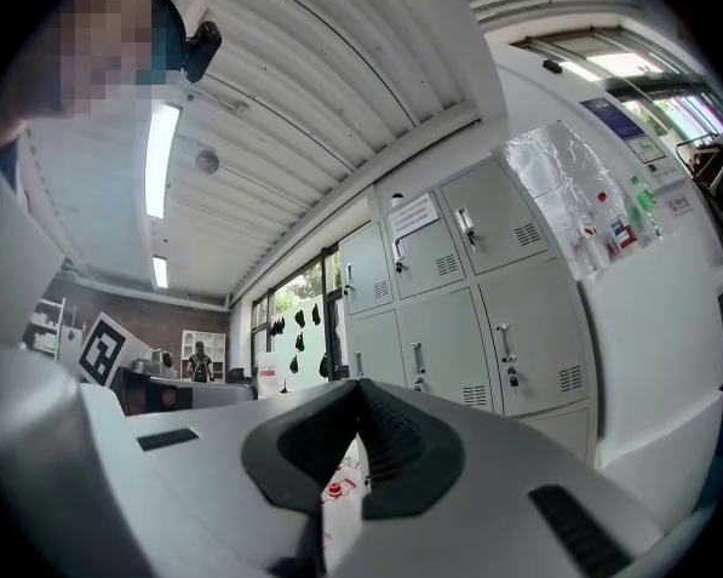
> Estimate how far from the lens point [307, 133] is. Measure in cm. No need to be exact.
128
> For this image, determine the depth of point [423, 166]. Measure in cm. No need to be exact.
127
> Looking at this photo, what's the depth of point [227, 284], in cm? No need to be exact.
374
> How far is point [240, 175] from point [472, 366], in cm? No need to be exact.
234
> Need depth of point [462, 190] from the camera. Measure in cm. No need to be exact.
61
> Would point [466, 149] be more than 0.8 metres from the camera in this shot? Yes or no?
Yes.
